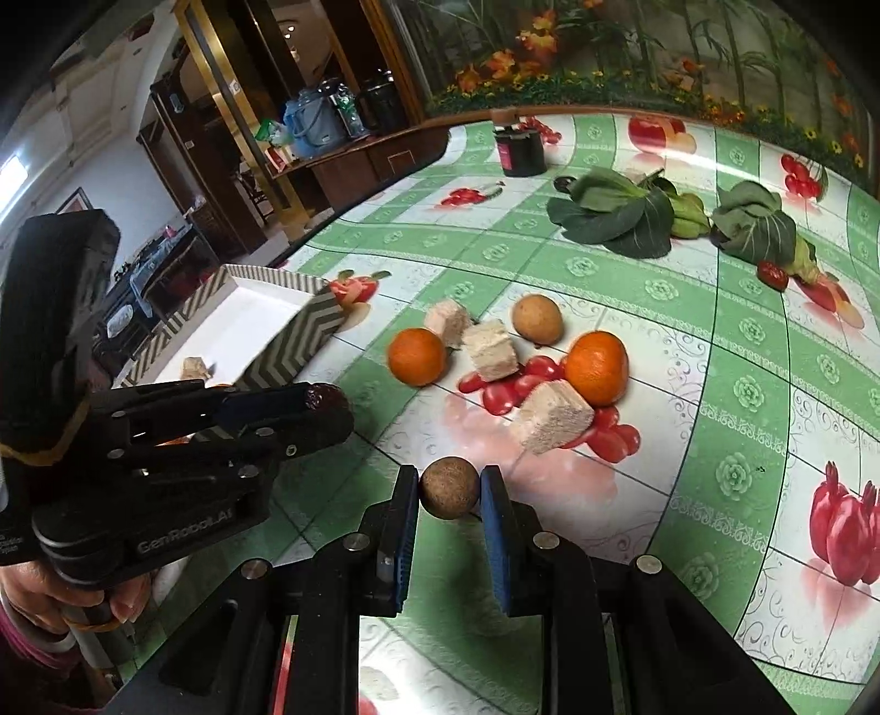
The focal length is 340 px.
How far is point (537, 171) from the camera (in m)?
0.333
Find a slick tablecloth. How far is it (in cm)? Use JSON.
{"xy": [715, 385], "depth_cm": 13.1}
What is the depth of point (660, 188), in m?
0.204
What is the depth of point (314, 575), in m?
0.065
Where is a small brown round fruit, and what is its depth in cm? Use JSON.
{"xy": [450, 488], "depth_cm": 11.0}
